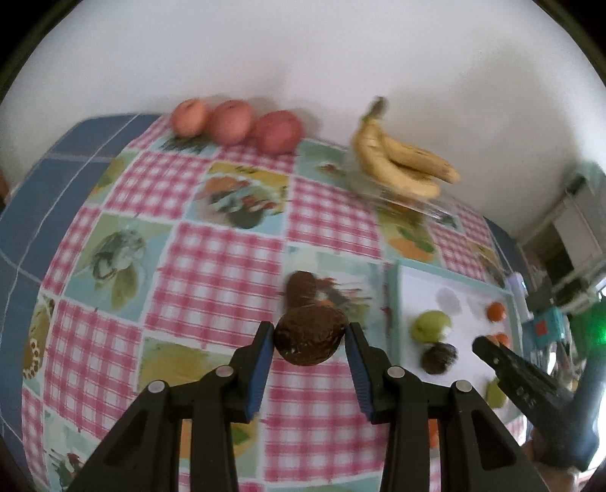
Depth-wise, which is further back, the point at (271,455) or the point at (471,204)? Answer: point at (471,204)
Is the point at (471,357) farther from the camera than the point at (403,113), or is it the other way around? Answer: point at (403,113)
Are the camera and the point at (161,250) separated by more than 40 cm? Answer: No
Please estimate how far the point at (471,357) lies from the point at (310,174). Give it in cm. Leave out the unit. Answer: 36
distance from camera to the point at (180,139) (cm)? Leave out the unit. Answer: 30
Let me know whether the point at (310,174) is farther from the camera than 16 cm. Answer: Yes
